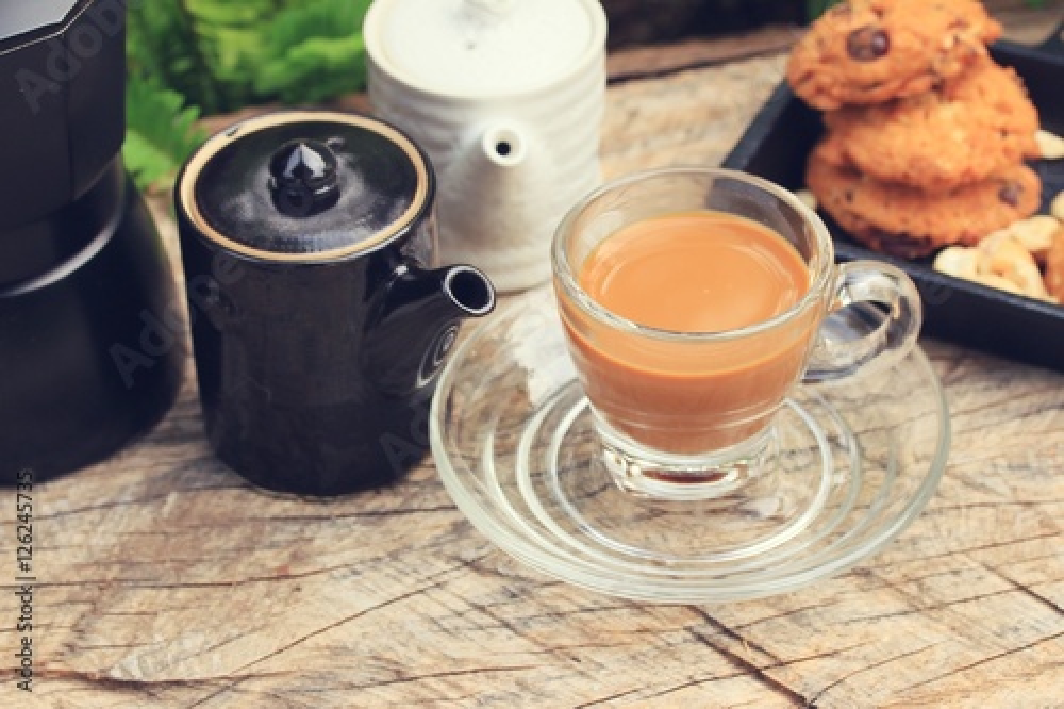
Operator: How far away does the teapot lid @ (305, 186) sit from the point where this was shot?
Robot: approx. 57.8 cm
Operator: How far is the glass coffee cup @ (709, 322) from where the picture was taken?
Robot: approx. 58.3 cm
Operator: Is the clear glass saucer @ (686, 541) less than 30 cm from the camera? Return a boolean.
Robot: false
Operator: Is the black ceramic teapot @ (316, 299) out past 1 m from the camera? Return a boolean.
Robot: false
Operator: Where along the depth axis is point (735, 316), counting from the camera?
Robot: approx. 58.4 cm
